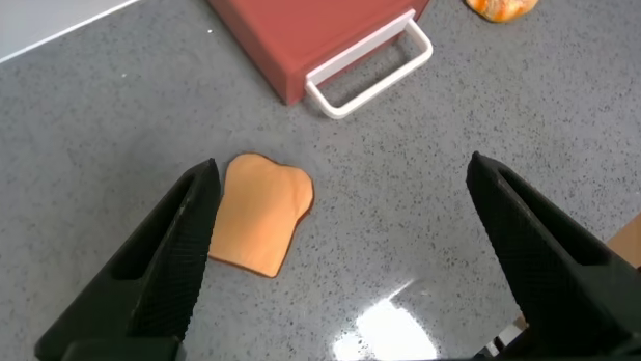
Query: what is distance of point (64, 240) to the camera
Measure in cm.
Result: The camera is 33.7 cm from point (64, 240).
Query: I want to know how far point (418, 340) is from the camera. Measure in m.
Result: About 0.352 m from the camera.
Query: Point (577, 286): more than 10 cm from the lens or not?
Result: no
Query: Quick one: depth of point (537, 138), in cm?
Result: Its depth is about 41.7 cm.
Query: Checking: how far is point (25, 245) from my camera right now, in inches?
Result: Estimated at 13.1 in.
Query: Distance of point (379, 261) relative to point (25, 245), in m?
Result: 0.363 m
